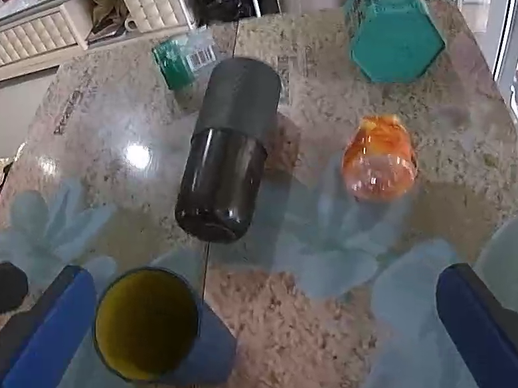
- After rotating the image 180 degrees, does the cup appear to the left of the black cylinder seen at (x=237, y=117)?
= no
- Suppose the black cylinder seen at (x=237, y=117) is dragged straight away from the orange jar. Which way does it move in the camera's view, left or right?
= left
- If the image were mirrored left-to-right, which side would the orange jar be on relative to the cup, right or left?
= left
